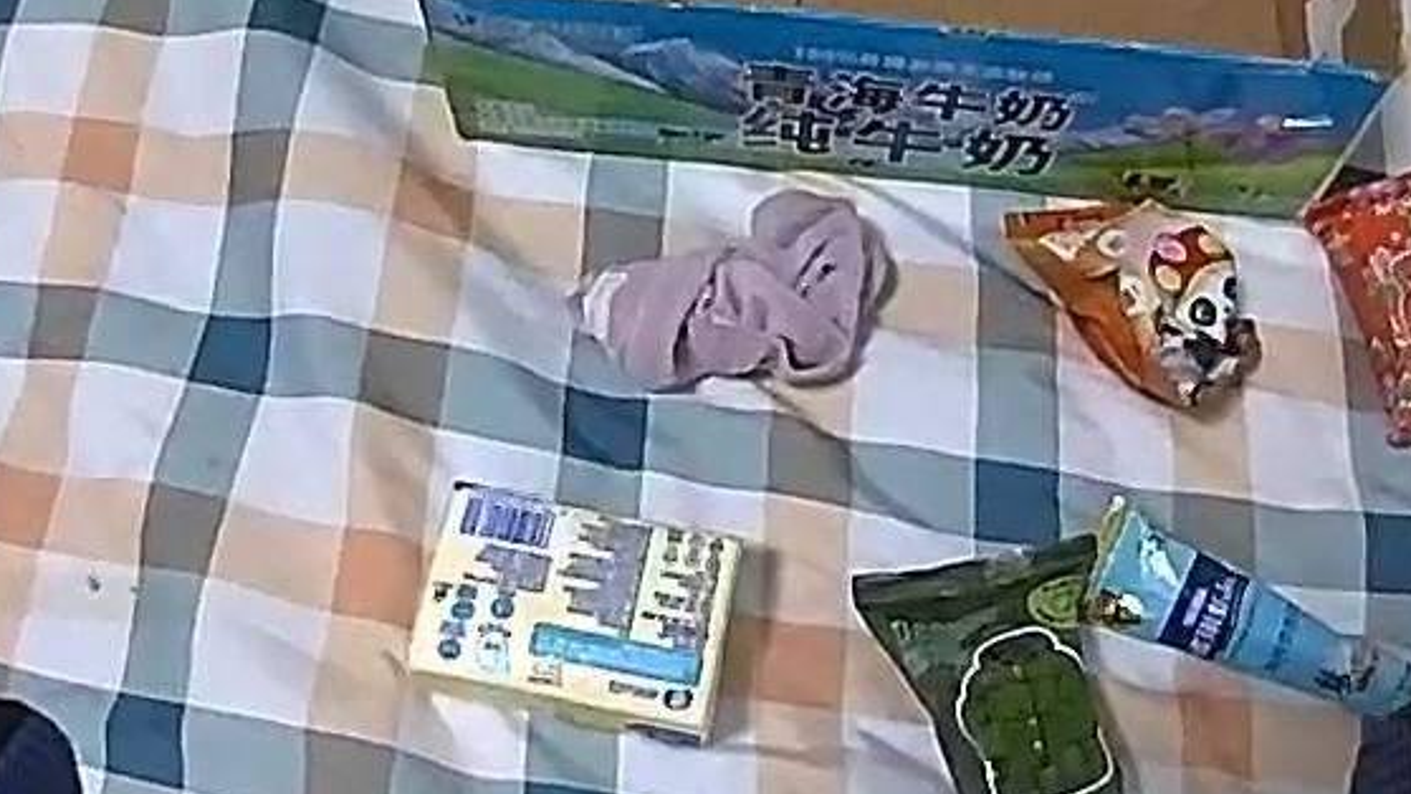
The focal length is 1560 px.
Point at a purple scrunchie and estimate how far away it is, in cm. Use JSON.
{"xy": [749, 292], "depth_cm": 50.9}
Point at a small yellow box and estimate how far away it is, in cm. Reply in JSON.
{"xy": [585, 613], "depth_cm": 45.3}
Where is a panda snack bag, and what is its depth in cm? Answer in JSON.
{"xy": [1139, 292], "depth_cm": 50.4}
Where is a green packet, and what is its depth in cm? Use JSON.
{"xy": [1022, 732], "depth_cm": 43.9}
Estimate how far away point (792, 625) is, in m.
0.490
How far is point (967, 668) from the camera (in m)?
0.459
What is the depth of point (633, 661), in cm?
44.8
